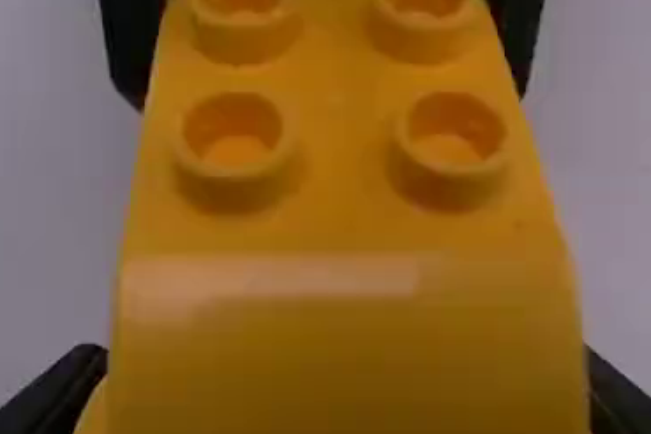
distance, fingertips to the yellow block at column 346, row 362 = 40 millimeters
